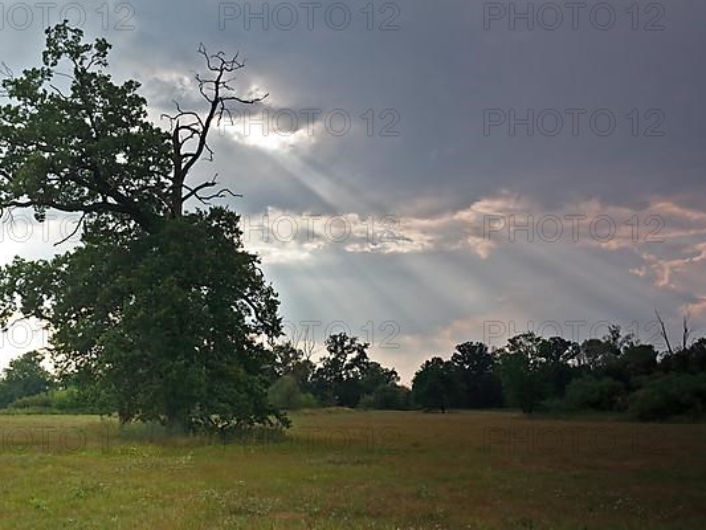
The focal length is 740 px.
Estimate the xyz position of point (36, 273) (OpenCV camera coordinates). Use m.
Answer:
(-16.69, 0.46, 38.93)

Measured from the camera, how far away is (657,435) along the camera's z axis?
152 ft

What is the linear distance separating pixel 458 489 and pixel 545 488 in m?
2.40

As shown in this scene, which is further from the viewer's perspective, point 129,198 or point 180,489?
point 129,198

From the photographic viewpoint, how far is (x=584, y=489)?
20087 millimetres

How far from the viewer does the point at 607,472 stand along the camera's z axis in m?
24.5

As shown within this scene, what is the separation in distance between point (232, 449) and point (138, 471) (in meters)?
9.72

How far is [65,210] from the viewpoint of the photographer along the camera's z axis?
39.5m

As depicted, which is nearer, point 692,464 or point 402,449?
point 692,464

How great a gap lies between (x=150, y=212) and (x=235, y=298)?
6751 mm

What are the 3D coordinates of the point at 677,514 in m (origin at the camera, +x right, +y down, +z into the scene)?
(7.13, 5.49, 16.33)

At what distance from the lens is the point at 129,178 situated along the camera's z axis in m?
40.3

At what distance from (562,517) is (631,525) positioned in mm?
1413

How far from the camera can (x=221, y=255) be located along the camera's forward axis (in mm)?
40705

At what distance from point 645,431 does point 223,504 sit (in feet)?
141

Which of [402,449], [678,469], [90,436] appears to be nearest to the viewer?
[678,469]

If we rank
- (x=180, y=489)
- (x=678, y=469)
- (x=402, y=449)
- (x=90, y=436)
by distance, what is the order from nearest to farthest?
(x=180, y=489) → (x=678, y=469) → (x=402, y=449) → (x=90, y=436)

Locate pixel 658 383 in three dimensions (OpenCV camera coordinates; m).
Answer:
(32.38, 12.55, 78.58)

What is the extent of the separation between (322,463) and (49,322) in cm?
1986

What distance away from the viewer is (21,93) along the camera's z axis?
126ft

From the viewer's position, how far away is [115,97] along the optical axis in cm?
3958

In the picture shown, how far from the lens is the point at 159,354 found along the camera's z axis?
119 feet
